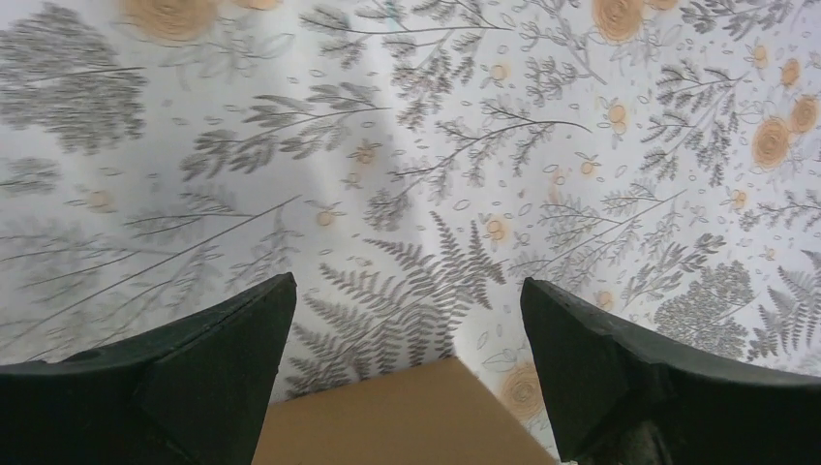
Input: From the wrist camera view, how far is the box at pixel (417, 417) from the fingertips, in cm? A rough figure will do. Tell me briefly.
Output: The box at pixel (417, 417) is located 9 centimeters from the end effector's fingertips.
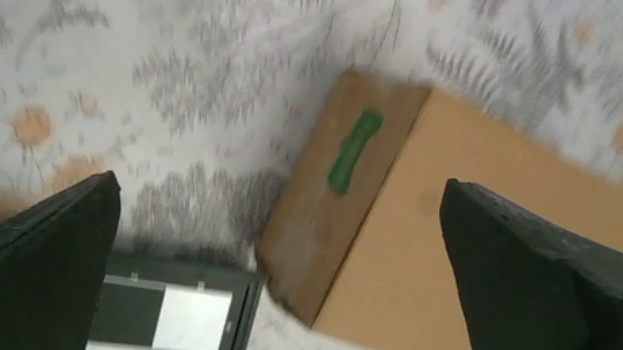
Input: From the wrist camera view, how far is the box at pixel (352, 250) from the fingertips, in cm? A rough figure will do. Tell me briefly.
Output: The box at pixel (352, 250) is located 10 centimeters from the end effector's fingertips.
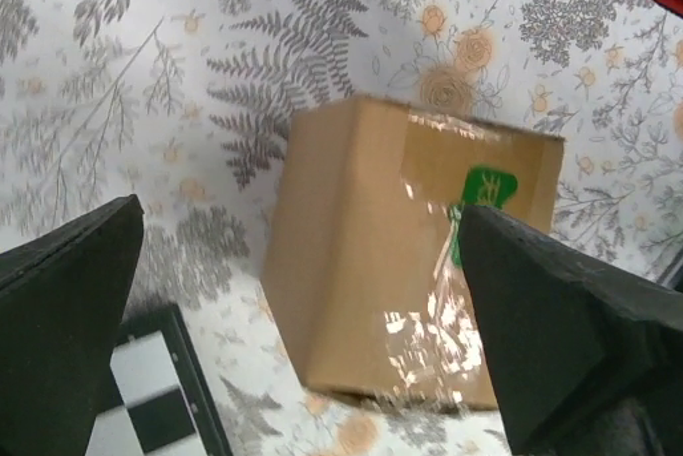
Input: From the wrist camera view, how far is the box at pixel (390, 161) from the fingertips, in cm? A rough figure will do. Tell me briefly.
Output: The box at pixel (390, 161) is located 8 centimeters from the end effector's fingertips.
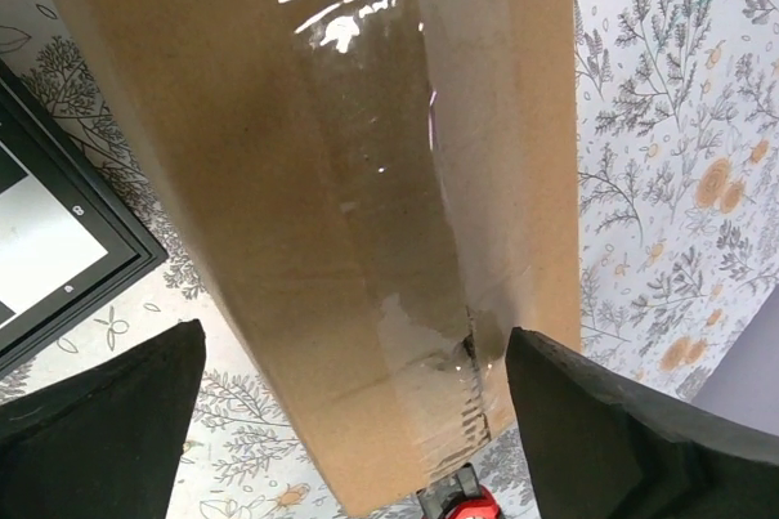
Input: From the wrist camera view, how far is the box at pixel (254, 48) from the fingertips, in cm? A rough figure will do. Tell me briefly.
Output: The box at pixel (254, 48) is located 8 centimeters from the end effector's fingertips.
